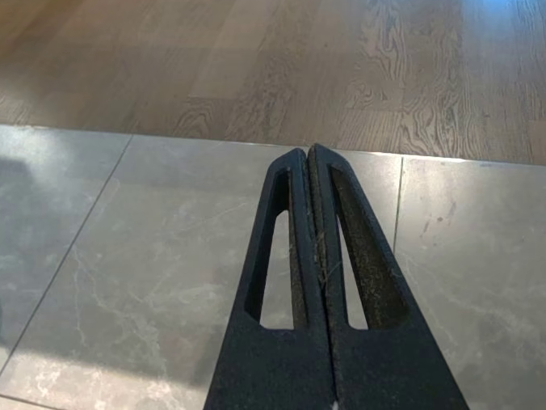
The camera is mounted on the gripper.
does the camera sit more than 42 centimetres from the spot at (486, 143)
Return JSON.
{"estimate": true}
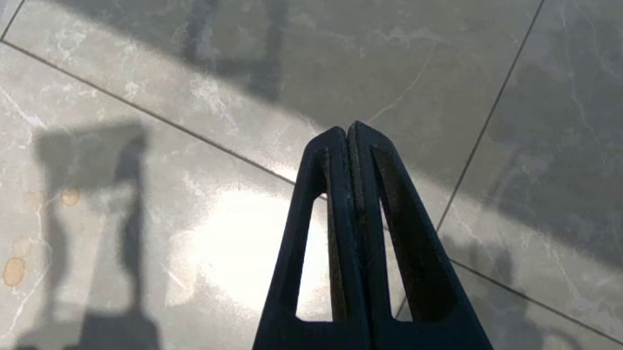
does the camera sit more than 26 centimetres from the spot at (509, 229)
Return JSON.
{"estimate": true}
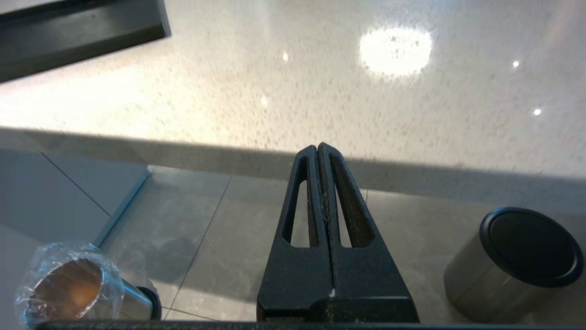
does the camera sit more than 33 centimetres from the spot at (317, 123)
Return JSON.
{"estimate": false}
